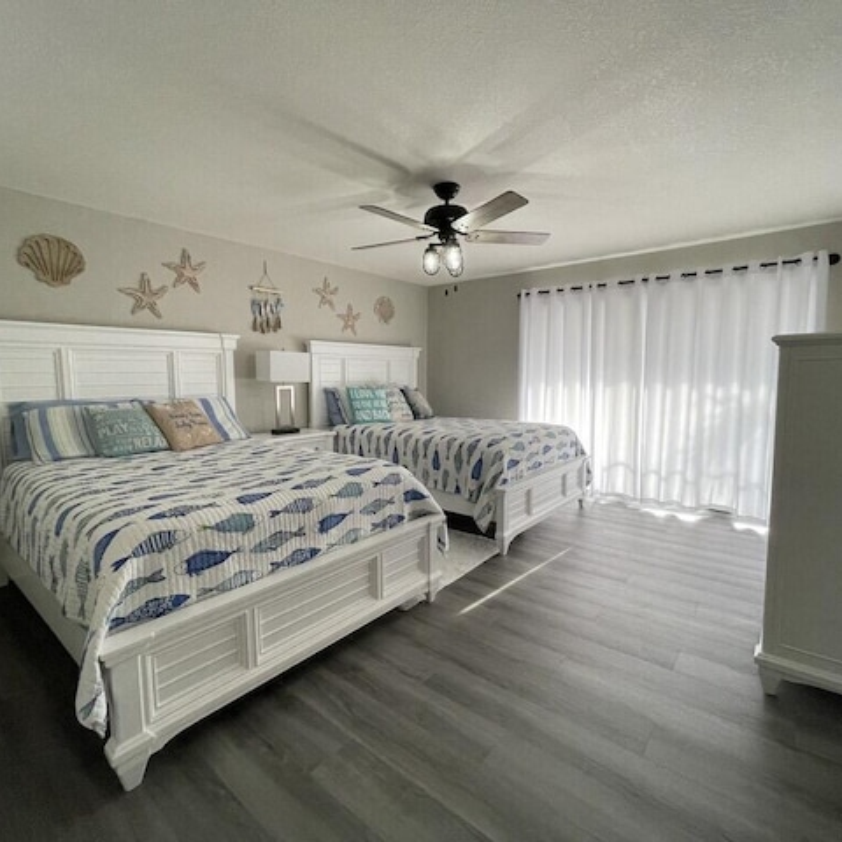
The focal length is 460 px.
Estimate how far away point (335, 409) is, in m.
4.488
